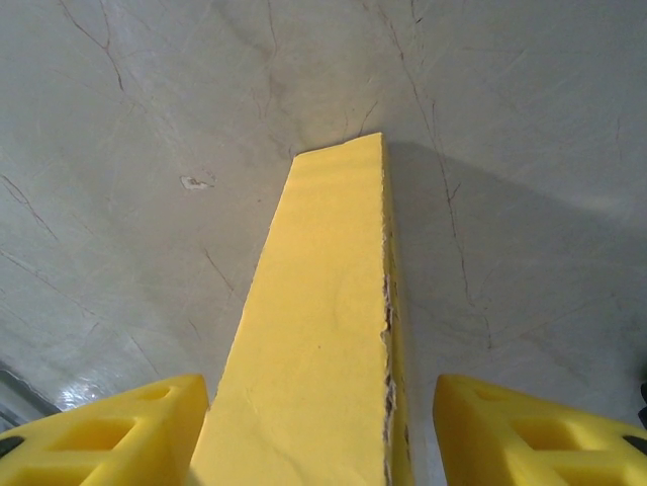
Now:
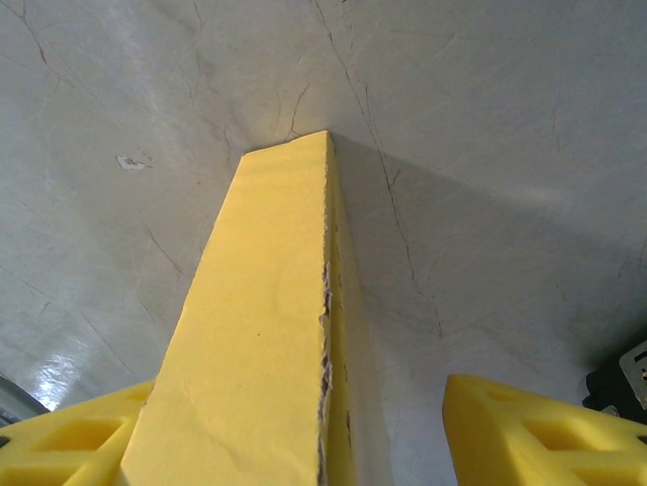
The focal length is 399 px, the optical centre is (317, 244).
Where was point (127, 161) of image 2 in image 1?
[191, 181]
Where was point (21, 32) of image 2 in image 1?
[103, 63]
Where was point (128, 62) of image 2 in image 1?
[202, 86]
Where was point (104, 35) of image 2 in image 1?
[181, 62]
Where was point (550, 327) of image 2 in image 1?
[603, 337]
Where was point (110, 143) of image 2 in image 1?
[176, 164]
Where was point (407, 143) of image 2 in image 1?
[470, 156]
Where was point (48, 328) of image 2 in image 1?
[94, 349]
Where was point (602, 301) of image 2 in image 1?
out of view
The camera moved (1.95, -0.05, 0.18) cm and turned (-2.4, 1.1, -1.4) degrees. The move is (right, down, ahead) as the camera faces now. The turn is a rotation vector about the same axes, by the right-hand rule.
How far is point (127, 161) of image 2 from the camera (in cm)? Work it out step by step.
Match in image 1: (191, 181)
Lens distortion: small
Corrected for the turn = (191, 181) rotated by (2.4, -1.1, 1.4) degrees = (183, 160)
Disparity in x = 183 - 127 = 56 px
Pixels from centre = 183 - 317 = -134 px
Depth = (focal length * move right - pixels from centre * move ahead) / disparity = (399 * 1.95 - (-134) * 0.18) / 56 = (778.05 - (-24.12)) / 56 = 802.17 / 56 = 14.3 cm
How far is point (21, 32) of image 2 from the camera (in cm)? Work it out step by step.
Match in image 1: (103, 63)
Lens distortion: small
Corrected for the turn = (103, 63) rotated by (2.4, -1.1, 1.4) degrees = (93, 35)
Disparity in x = 93 - 21 = 72 px
Pixels from centre = 93 - 317 = -224 px
Depth = (focal length * move right - pixels from centre * move ahead) / disparity = (399 * 1.95 - (-224) * 0.18) / 72 = (778.05 - (-40.32)) / 72 = 818.37 / 72 = 11.4 cm
